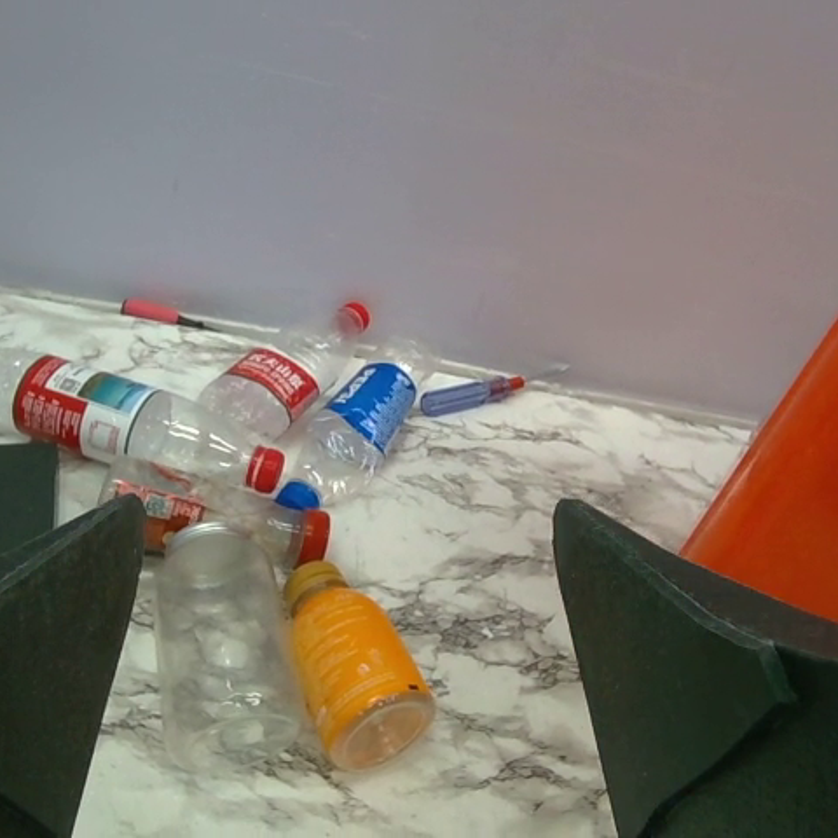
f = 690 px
[request] To shove the orange bin at <817, 522> toward the middle of the image, which side of it do you press on, right or left?
Options: right | left
[reply] right
[request] Would a small pan to the left move the orange bin at <817, 522> closer to the edge of the picture?
Options: yes | no
[reply] yes
